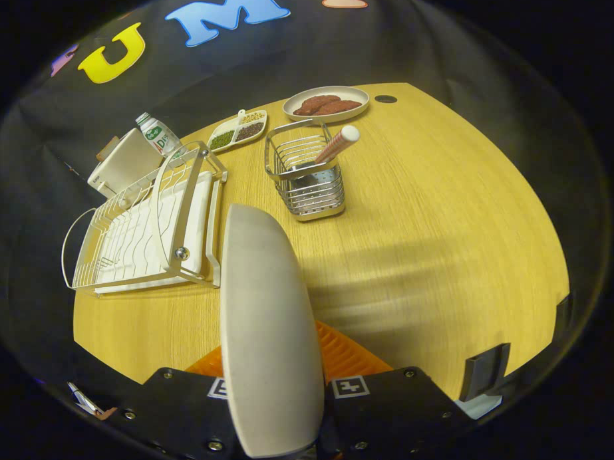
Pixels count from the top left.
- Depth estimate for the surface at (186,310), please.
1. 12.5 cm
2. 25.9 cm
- 2
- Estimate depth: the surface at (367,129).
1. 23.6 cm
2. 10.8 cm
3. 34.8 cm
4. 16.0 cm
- 3
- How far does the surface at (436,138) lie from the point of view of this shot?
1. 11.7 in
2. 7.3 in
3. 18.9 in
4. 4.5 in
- 1
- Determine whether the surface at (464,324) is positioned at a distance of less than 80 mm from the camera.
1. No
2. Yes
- 1
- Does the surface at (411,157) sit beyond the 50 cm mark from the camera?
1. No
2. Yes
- 1
